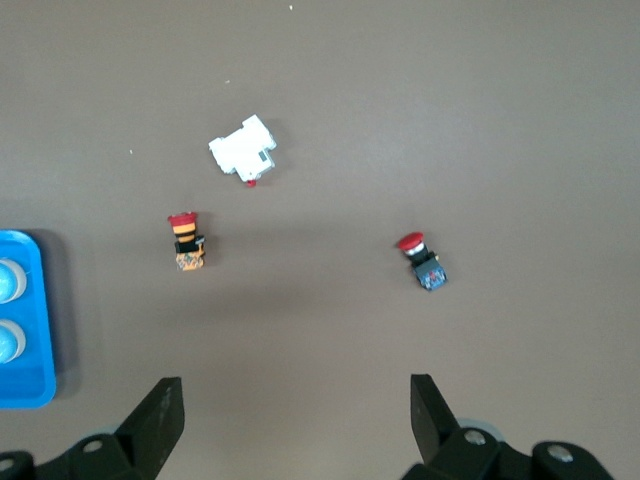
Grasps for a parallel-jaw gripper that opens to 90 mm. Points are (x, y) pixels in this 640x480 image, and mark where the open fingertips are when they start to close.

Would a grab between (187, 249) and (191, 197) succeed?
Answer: No

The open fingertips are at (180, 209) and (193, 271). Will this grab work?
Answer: Yes

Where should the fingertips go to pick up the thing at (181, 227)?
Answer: [[173, 242], [211, 236]]

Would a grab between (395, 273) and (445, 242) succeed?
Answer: Yes

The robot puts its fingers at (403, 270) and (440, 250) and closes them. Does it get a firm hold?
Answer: Yes

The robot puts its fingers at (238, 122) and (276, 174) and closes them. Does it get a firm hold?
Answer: Yes

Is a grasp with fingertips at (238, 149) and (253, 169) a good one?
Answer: No

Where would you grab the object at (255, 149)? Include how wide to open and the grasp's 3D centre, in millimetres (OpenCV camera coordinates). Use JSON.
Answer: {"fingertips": [[225, 174], [276, 135]], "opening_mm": 89, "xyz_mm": [-97, -118, 527]}

